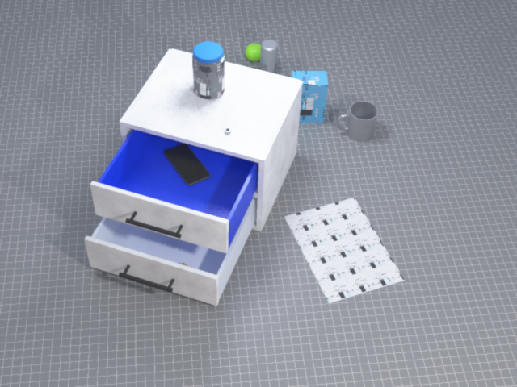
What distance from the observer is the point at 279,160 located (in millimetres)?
2068

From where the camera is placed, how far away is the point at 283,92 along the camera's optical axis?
6.752 feet

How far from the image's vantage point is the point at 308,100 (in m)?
2.306

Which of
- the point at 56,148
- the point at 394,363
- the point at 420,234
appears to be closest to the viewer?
the point at 394,363

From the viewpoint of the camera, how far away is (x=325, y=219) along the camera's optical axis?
6.976ft

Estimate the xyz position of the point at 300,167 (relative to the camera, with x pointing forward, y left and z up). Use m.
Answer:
(2.255, -0.119, 0.075)

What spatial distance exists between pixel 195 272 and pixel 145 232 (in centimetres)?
27.3

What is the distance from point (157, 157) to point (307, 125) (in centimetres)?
52.6

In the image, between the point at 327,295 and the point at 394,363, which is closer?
the point at 394,363

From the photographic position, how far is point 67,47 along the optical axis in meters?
2.585

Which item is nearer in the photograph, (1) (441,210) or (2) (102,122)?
(1) (441,210)

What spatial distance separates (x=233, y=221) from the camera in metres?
1.851

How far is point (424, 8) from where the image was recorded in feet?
9.165

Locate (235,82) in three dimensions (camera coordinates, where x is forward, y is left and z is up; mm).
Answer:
(2078, 61, 293)

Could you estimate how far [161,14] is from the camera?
2725 mm

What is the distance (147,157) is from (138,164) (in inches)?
1.33

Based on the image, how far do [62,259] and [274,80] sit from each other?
2.362 feet
